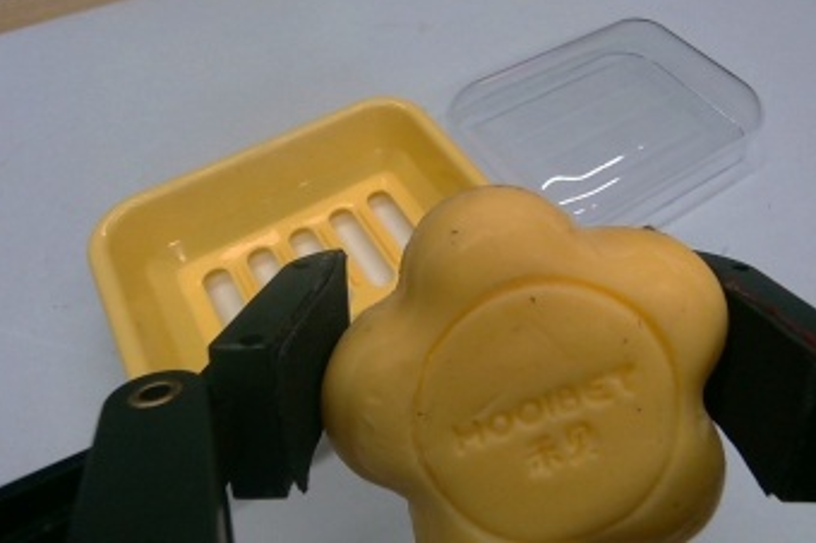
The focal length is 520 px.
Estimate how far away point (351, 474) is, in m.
0.17
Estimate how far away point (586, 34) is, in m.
0.30
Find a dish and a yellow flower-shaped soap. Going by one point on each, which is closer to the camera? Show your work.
Dish: pixel (169, 229), depth ≈ 19.1 cm
Yellow flower-shaped soap: pixel (529, 400), depth ≈ 6.9 cm
Compare the depths: 6.9 < 19.1
Answer: yellow flower-shaped soap
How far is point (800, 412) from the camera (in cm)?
6.7
